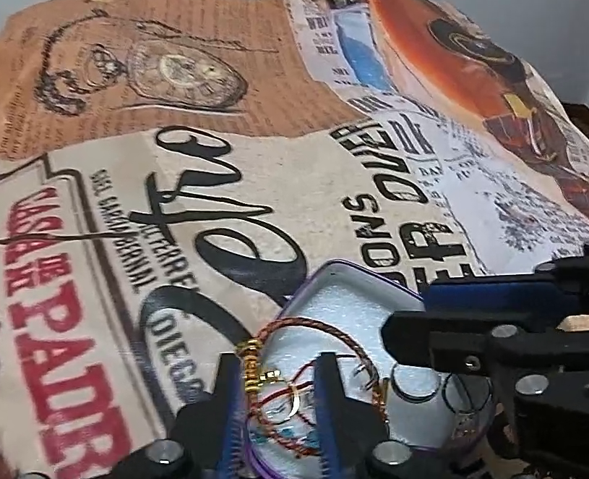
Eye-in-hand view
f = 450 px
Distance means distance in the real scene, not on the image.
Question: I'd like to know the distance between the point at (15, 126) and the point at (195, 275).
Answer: 26.0 centimeters

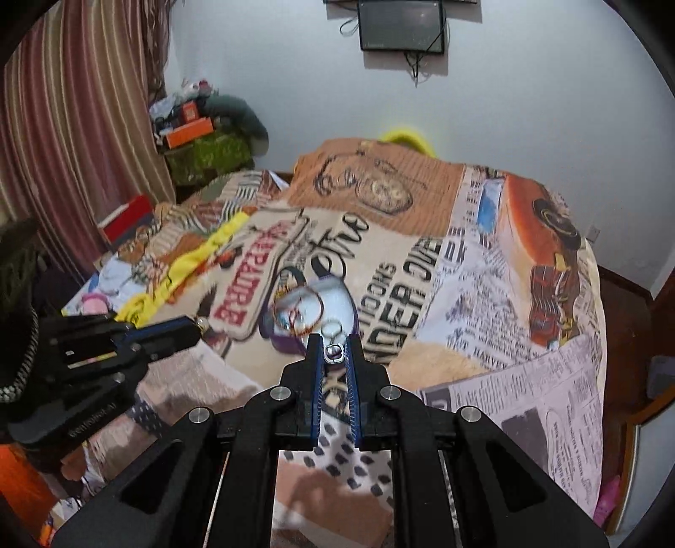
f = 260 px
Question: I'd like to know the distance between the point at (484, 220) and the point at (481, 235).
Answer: 13.9 centimeters

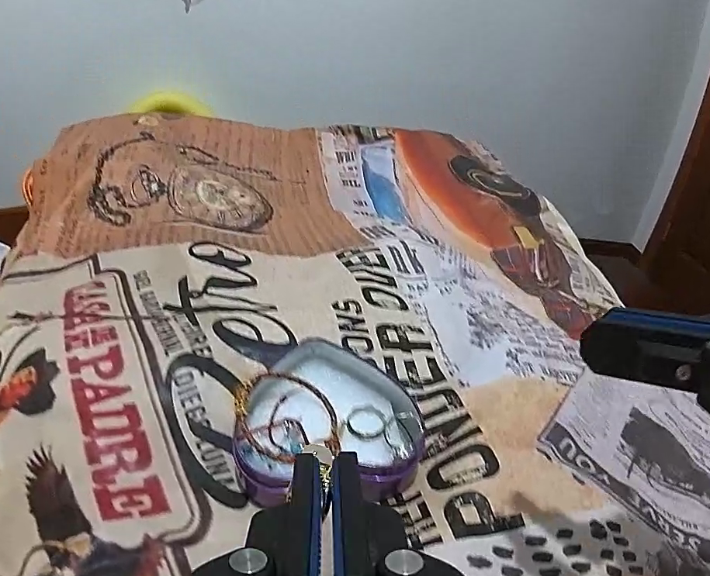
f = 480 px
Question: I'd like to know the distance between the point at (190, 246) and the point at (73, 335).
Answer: 16.8 centimeters

